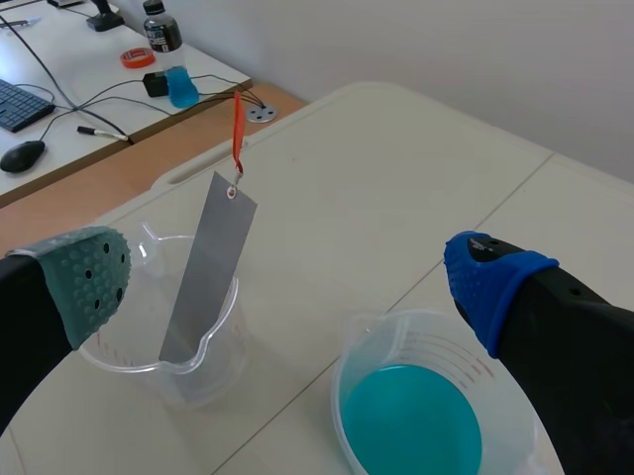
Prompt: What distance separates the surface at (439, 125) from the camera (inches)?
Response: About 17.8 in.

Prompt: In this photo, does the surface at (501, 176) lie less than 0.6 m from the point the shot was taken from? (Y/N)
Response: Y.

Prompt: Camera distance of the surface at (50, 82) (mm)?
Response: About 1048 mm.

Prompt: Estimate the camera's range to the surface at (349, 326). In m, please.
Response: About 0.295 m.

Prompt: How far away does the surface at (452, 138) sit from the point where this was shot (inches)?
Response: About 17.1 in.

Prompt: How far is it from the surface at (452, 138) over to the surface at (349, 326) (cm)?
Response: About 26.0 cm.

